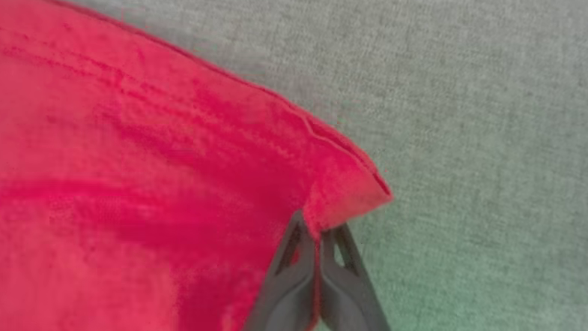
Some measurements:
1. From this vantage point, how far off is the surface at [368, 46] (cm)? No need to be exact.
13 cm
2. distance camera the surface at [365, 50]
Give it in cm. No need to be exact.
13 cm
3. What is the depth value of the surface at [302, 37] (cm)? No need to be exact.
13 cm
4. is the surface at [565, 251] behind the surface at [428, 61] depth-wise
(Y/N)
N
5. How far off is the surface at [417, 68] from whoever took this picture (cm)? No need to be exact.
13 cm
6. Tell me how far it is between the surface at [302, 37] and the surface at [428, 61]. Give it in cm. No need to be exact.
4 cm
